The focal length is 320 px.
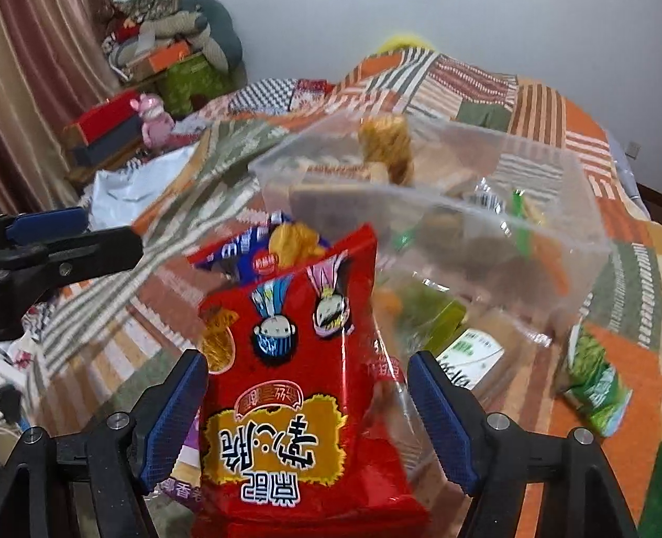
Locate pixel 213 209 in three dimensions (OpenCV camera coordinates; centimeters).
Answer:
(-12.6, -6.5, 33.2)

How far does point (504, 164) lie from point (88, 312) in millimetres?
426

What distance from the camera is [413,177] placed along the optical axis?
31.5 centimetres

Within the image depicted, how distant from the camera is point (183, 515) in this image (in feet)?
0.365

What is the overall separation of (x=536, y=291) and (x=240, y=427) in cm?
18.4

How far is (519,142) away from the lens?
24.9 cm

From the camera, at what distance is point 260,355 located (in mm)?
111

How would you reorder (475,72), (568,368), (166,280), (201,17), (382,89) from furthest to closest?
1. (201,17)
2. (475,72)
3. (382,89)
4. (166,280)
5. (568,368)

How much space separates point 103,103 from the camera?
83.0 cm

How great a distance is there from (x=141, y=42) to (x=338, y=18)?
3.150 feet

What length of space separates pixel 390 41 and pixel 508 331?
5.032 feet

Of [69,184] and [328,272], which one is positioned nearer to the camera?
[328,272]

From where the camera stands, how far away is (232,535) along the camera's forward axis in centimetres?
7.8

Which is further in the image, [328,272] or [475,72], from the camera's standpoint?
[475,72]

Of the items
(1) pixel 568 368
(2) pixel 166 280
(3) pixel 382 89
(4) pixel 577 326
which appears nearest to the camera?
(1) pixel 568 368

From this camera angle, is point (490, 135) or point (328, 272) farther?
point (490, 135)

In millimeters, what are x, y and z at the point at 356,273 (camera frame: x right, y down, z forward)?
(9, 1, 115)

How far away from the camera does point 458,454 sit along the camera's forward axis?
0.068 metres

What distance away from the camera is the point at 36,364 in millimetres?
199

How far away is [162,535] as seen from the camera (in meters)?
0.103

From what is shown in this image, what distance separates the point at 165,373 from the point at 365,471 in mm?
154

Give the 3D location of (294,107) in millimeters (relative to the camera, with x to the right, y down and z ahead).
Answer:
(-110, -517, 941)

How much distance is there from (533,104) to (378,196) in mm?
594
